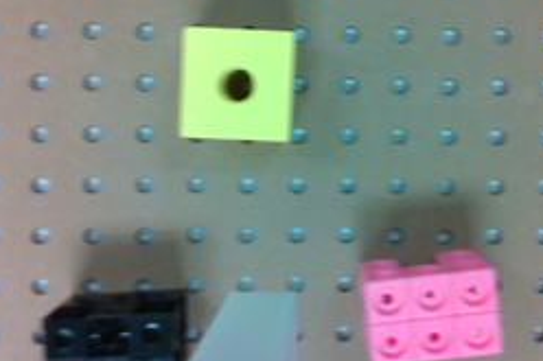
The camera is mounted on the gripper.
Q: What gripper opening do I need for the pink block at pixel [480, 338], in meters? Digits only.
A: 0.019
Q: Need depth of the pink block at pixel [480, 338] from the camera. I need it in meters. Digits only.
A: 0.308
